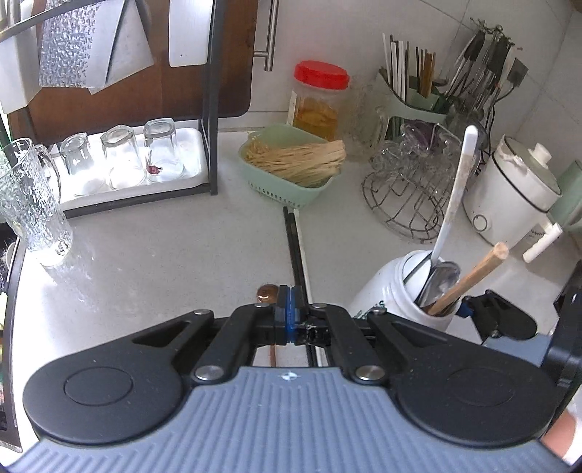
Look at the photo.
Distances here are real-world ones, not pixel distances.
The estimated distance from point (x=315, y=257) to point (x=370, y=101) is 30.8 cm.
The distance from the camera to point (x=315, y=257) is 35.5 cm.
Relative to the camera, point (x=367, y=156) sits at a depth of 51.5 cm.
